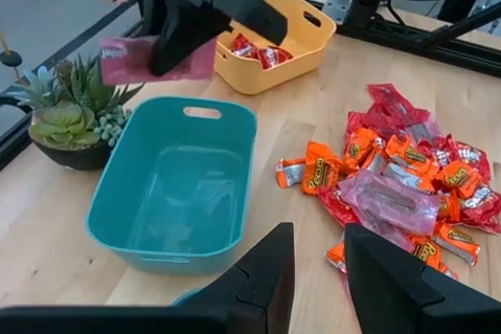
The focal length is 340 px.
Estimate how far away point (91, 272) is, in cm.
35.4
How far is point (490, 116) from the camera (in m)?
0.598
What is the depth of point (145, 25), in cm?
28.8
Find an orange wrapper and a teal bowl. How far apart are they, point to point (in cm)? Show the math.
Orange wrapper: pixel (324, 164), depth: about 43.6 cm
Teal bowl: pixel (171, 198), depth: about 41.5 cm
Difference in the image plane: about 19.5 cm
Depth difference = 43.6 - 41.5 = 2.1 cm
Straight-line distance = sqrt(difference in the image plane^2 + depth difference^2) = sqrt(19.5^2 + 2.1^2) = 19.6 cm
